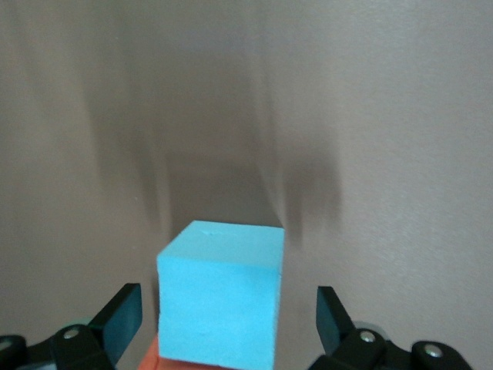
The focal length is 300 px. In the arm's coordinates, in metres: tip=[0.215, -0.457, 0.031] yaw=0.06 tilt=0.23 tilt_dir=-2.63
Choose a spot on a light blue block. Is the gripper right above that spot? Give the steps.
Light blue block: pixel (219, 304)
Going straight down, the gripper lands at: (230, 301)
Gap right in the image ~ 0.002 m
Gap up in the image ~ 0.012 m
Image right, in the arm's axes = (cos(yaw), sin(yaw)) = (cos(0.06), sin(0.06)) = (0.998, 0.060)
Image up, in the arm's axes = (-sin(yaw), cos(yaw)) = (-0.060, 0.998)
Move = gap right * image right + gap up * image up = 0.002 * (0.998, 0.060) + 0.012 * (-0.060, 0.998) = (0.001, 0.012) m
Goal = tip + move = (0.215, -0.457) + (0.001, 0.012) = (0.216, -0.445) m
Length of the move = sqrt(0.001**2 + 0.012**2) = 0.012 m
Lined up (within 0.02 m)? 0.012 < 0.02, so yes
